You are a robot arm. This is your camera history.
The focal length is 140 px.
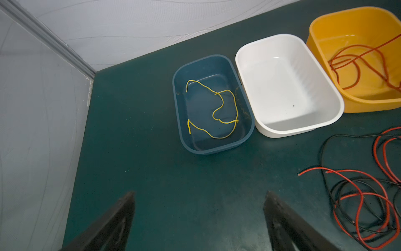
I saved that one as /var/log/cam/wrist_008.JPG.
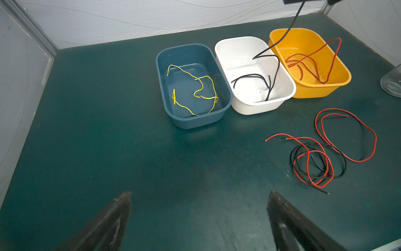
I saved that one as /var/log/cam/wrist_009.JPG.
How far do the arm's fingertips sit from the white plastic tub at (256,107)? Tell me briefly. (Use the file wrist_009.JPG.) 293 millimeters from the fingertips.
